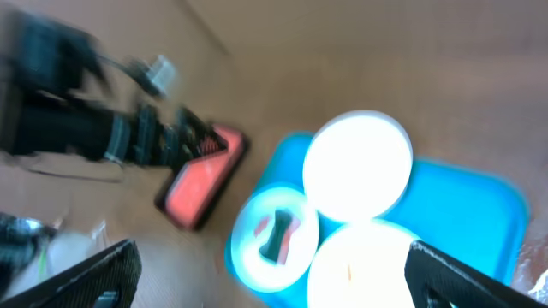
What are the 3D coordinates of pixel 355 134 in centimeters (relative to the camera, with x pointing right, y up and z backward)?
(15.3, 3.3, -50.5)

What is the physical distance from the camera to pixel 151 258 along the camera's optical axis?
26.86 inches

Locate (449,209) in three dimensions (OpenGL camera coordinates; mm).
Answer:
(253, -80, -391)

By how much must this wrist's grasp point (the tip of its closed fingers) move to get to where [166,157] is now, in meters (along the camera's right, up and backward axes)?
(-0.116, 0.029, -0.211)

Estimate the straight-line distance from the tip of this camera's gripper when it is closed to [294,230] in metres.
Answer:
0.423

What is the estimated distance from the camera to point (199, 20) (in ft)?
2.954

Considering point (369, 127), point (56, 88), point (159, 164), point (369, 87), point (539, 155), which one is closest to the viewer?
point (56, 88)

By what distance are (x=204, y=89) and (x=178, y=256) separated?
597 millimetres

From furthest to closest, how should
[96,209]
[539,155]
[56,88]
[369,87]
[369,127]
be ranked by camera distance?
1. [96,209]
2. [369,87]
3. [369,127]
4. [539,155]
5. [56,88]

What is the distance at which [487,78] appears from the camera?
0.462 m

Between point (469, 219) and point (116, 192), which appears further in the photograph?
point (116, 192)

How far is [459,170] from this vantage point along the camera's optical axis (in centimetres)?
41.2

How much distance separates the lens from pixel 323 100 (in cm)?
64.5

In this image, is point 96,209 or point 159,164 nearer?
point 159,164

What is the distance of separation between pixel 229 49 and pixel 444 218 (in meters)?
0.821

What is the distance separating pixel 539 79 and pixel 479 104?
0.081 m

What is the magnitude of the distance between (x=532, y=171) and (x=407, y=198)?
0.157m

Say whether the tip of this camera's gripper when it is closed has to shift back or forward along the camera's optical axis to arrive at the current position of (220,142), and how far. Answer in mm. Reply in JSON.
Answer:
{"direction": "forward", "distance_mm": 248}

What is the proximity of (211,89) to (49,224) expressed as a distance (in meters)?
0.678

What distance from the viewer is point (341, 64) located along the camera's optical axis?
677mm

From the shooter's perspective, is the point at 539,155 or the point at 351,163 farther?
the point at 351,163

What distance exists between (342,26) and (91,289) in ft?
2.089

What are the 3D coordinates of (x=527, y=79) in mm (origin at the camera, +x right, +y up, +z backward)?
(397, 113, -428)

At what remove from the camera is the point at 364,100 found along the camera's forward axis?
0.581 metres

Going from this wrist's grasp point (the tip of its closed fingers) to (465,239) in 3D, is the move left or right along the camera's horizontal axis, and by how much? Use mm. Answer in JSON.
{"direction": "right", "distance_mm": 257}

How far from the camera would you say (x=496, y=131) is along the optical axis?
0.414 m

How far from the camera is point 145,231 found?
75.0 cm
